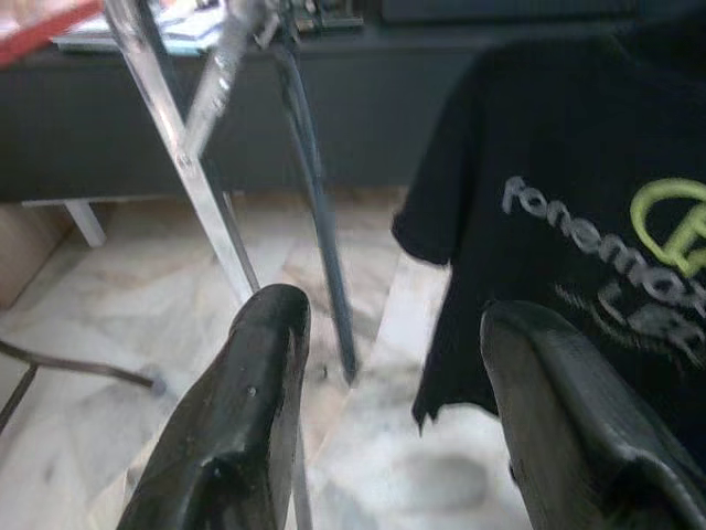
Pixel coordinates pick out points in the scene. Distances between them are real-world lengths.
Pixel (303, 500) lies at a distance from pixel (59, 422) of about 23.2 in.
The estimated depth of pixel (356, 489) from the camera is 32.2 in.
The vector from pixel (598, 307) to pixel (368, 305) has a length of 29.0 in.
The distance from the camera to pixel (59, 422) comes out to 35.9 in.
